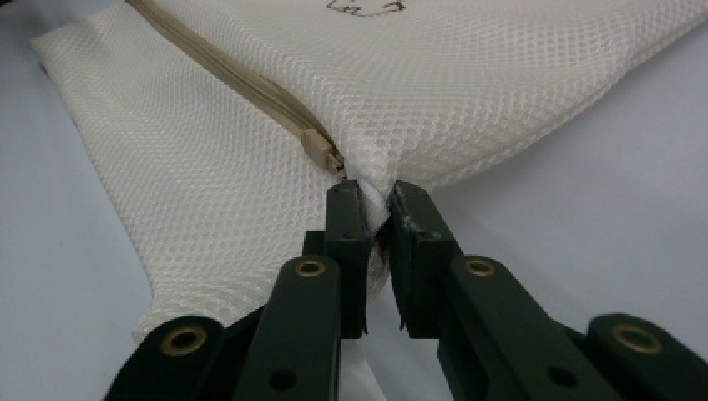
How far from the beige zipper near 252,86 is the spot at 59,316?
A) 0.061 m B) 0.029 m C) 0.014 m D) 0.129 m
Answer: D)
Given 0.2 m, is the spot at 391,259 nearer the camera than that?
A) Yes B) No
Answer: A)
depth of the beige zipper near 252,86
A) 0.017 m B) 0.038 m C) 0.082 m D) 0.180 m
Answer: D)
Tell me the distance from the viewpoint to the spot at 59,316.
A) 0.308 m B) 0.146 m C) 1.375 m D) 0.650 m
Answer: B)
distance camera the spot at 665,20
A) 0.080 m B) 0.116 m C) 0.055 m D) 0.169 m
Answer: D)
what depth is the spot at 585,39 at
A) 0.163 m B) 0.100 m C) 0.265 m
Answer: A)
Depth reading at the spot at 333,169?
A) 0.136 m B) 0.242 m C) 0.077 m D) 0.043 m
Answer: A)
